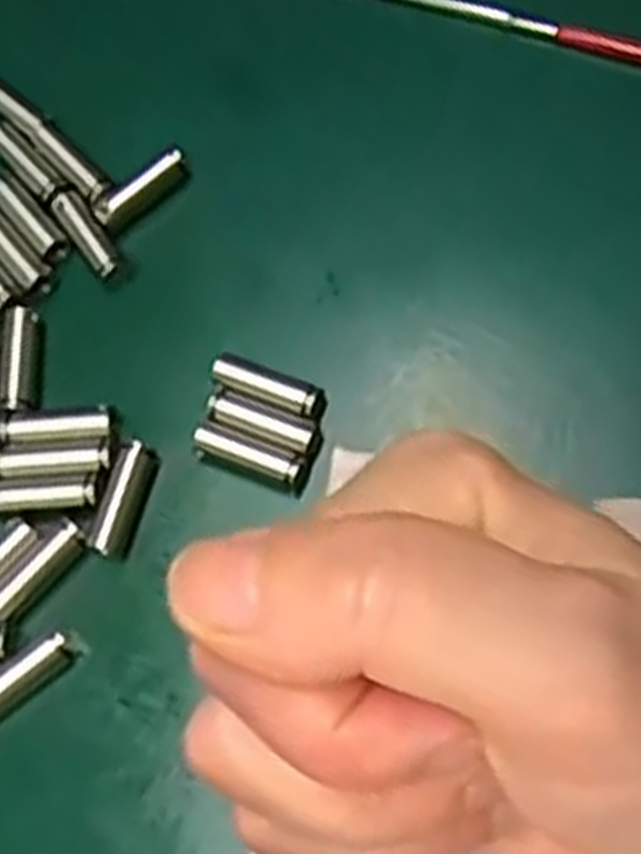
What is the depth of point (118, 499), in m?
0.261
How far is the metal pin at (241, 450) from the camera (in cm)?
26.6
